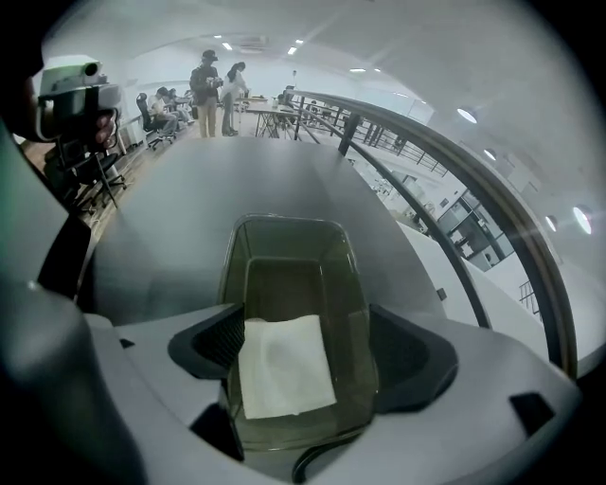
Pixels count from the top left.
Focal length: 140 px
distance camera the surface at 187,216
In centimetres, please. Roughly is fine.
26 centimeters

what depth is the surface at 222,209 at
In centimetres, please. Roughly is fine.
29 centimeters

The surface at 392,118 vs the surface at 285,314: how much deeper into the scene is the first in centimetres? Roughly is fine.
23 centimeters

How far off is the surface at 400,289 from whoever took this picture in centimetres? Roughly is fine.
26 centimeters

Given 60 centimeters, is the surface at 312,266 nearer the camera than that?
Yes

